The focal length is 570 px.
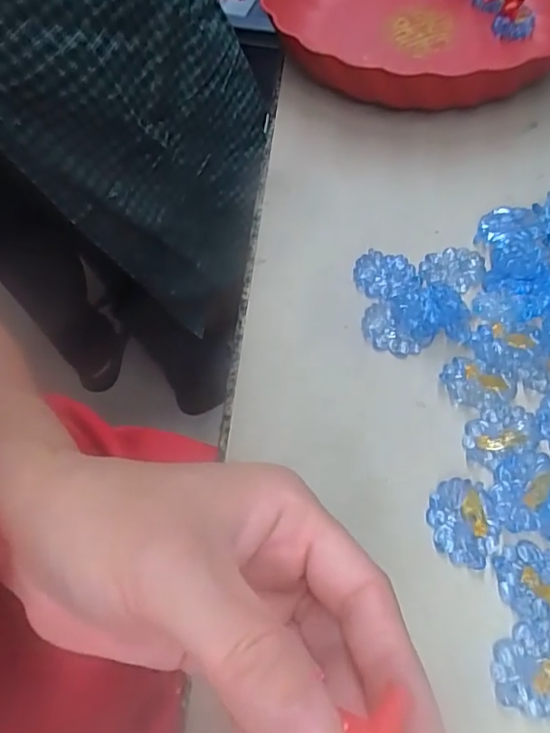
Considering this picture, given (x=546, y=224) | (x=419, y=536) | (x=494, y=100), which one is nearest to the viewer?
(x=419, y=536)

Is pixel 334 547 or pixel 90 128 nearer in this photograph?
pixel 334 547

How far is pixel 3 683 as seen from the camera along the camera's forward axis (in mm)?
245

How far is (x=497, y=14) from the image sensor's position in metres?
0.409

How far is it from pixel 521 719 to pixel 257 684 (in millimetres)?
152

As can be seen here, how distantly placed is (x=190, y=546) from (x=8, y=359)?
0.596 ft

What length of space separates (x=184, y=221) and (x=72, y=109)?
0.676ft

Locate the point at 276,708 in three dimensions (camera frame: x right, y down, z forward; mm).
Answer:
(0, 77, 135)

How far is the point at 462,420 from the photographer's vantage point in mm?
287

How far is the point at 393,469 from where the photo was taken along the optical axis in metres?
0.281

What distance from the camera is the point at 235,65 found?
1.943 feet

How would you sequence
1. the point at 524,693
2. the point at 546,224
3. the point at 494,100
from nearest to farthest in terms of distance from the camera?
the point at 524,693 < the point at 546,224 < the point at 494,100

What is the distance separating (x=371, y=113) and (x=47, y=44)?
0.250 metres

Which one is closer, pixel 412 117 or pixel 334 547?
pixel 334 547

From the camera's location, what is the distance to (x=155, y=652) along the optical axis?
0.610 ft

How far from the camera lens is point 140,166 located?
0.568 m

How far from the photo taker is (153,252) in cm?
64.8

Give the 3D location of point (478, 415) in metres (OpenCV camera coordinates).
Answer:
(0.103, 0.025, 0.285)

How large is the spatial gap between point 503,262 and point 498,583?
0.168 metres

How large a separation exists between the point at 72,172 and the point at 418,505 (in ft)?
1.406

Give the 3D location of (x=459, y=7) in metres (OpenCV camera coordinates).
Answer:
(0.148, -0.289, 0.435)

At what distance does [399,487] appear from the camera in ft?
0.907

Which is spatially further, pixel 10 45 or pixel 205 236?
pixel 205 236
